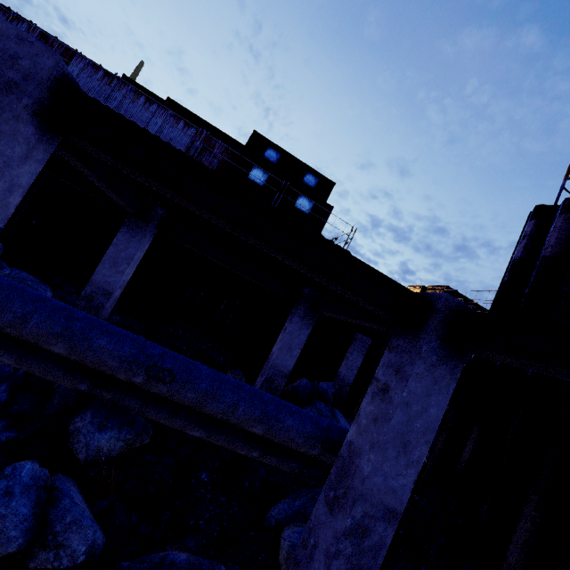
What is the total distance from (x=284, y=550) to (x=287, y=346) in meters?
4.52

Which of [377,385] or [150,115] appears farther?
[150,115]

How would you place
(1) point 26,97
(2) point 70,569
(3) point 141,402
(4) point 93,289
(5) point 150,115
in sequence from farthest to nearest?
1. (5) point 150,115
2. (4) point 93,289
3. (3) point 141,402
4. (2) point 70,569
5. (1) point 26,97

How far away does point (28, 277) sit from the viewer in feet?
24.3

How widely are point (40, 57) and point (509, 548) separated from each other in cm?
728

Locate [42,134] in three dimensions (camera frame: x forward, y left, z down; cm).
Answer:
(267, 228, -141)

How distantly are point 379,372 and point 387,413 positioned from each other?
562 millimetres

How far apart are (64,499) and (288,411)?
3156mm

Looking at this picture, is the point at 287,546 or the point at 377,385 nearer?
the point at 377,385

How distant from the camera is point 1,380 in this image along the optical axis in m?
5.16

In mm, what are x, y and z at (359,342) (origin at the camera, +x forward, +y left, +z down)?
(14023, -3659, 2827)

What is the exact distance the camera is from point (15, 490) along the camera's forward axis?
3.28m

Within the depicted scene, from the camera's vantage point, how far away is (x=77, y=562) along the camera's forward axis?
3.19 meters

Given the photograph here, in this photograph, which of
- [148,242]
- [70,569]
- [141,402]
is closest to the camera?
[70,569]

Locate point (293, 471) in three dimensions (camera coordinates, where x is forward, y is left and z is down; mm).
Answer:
(5609, -167, 3672)

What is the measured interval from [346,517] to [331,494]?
368 mm

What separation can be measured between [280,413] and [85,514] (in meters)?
2.82

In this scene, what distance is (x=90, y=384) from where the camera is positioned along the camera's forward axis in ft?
15.4

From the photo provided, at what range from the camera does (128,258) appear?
7051 millimetres

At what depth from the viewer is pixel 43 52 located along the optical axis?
2361 millimetres

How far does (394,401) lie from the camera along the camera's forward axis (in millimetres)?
3225

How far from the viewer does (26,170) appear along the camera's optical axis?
8.88ft

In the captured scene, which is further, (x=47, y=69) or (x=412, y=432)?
(x=412, y=432)
